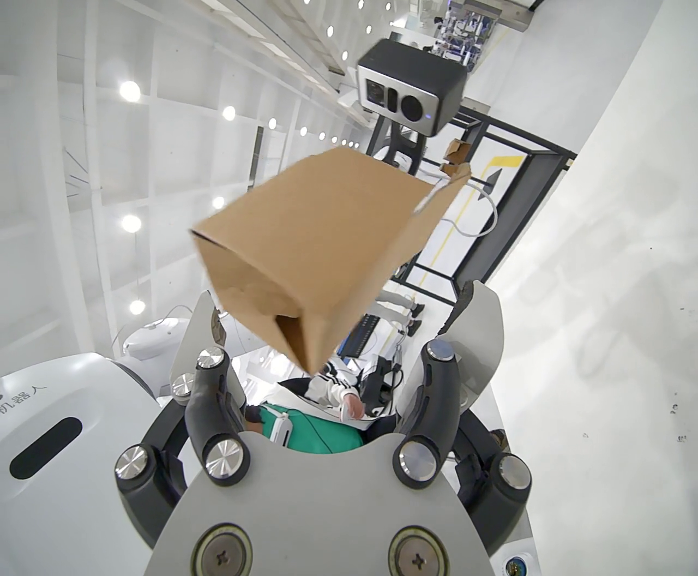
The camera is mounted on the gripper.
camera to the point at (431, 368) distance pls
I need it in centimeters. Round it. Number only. 8
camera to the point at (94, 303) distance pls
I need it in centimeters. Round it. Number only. 308
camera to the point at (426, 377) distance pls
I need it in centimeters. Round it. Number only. 8
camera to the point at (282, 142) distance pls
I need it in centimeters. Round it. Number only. 476
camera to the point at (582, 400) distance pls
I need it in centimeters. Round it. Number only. 24
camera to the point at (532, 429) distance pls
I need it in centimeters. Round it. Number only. 28
